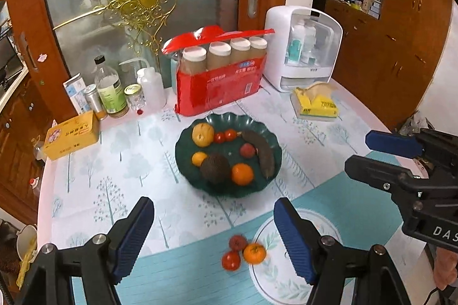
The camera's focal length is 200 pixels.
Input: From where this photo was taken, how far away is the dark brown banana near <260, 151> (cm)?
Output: 41.7
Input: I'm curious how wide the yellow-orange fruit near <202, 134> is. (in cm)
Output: 5.1
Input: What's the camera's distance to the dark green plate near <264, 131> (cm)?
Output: 47.4
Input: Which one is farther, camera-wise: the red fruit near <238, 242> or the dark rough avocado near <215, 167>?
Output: dark rough avocado
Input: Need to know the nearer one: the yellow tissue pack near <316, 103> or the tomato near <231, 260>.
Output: tomato
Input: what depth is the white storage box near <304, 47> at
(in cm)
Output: 56.1
